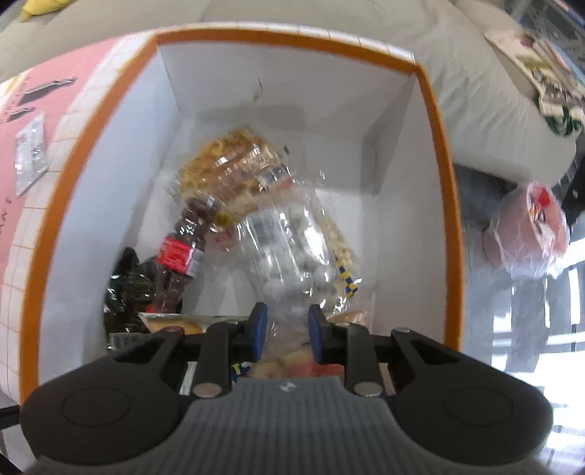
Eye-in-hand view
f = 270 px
dist the point at (152, 169) to the point at (343, 103) in centimetres?
Answer:
17.7 cm
dist the point at (216, 117) to the point at (166, 297) in centimetres?
Answer:
18.1 cm
dist the point at (114, 169) to the point at (213, 155) in centimetres?
Answer:
8.1 cm
From where this photo was taken, how far away is the point at (320, 33) in centimetres?
Answer:
32.8 cm
Report the depth value at the point at (343, 103). I need it in centimetres.
Answer:
21.1 cm
Looking at this photo, what's the depth of the point at (114, 169) in centimetres?
Answer:
15.8 cm
Which of the point at (216, 117) and the point at (166, 297) is the camera farther from?
Answer:
the point at (216, 117)
How far back from the lens is the point at (213, 155) in centimetres?
Answer:
21.0 cm
